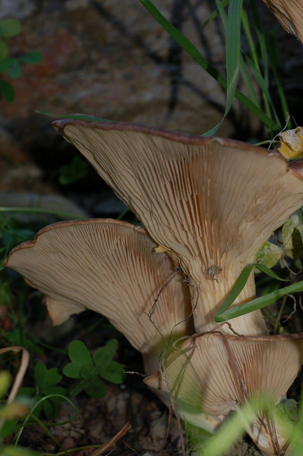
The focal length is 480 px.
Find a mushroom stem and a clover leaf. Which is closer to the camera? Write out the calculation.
Mushroom stem: pixel (217, 296), depth ≈ 15.3 cm
Clover leaf: pixel (93, 368), depth ≈ 18.1 cm
Depths: 15.3 < 18.1
Closer: mushroom stem
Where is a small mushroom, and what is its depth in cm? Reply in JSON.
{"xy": [112, 286], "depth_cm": 17.0}
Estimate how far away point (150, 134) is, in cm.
11.6
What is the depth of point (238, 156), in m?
0.119
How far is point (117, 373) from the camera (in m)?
0.183
